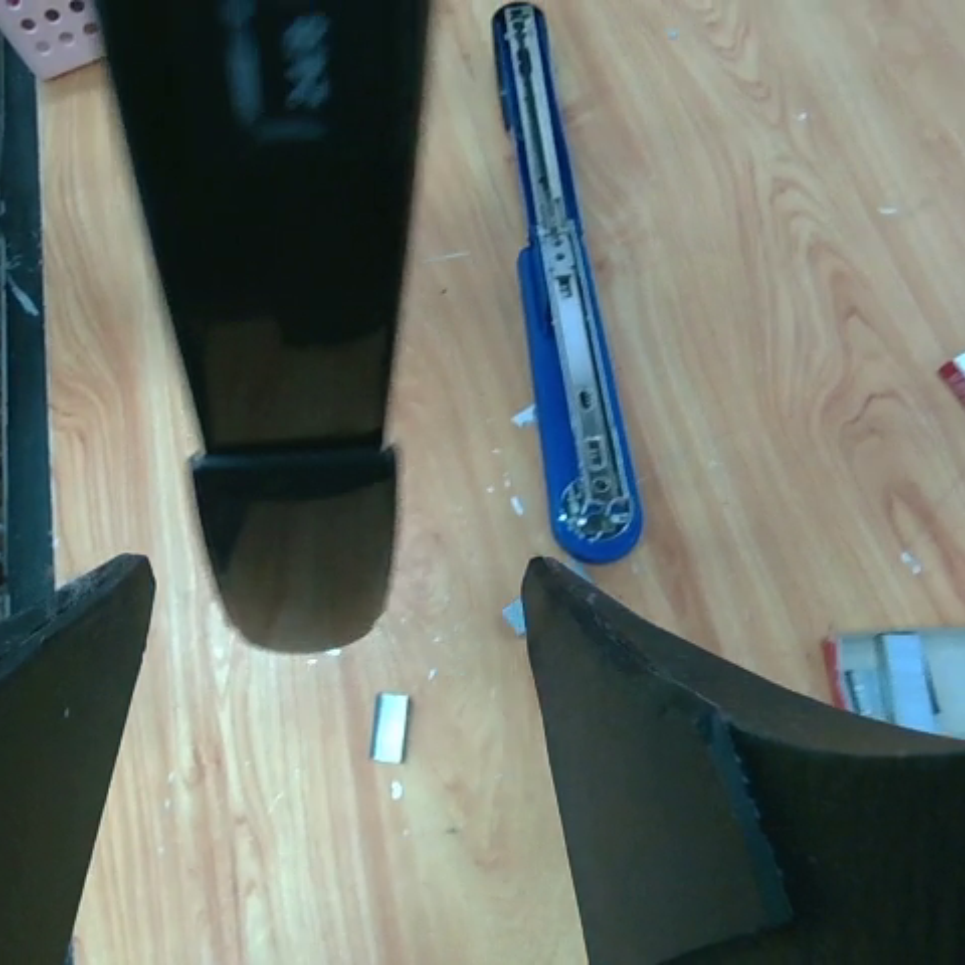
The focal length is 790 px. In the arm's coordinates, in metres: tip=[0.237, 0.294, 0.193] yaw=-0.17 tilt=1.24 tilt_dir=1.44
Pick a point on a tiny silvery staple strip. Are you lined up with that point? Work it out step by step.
Tiny silvery staple strip: pixel (395, 704)
Where the gripper would land if lowered vertically: (334, 580)
Gap right in the image ≈ -0.007 m (measured parallel to the ground, though from here the point appears right of the landing spot)
Gap up in the image ≈ -0.006 m
Image right, in the arm's axes = (cos(yaw), sin(yaw)) = (cos(-0.17), sin(-0.17)) = (0.986, -0.169)
Image up, in the arm's axes = (-sin(yaw), cos(yaw)) = (0.169, 0.986)
Move = gap right × image right + gap up × image up = -0.007 × (0.986, -0.169) + (-0.006) × (0.169, 0.986) = (-0.008, -0.005) m
Goal = tip + move = (0.237, 0.294) + (-0.008, -0.005) = (0.229, 0.289) m
Length of the move = √((-0.008)² + (-0.005)²) = 0.009 m
Lined up (within 0.02 m)? 0.009 < 0.02, so yes
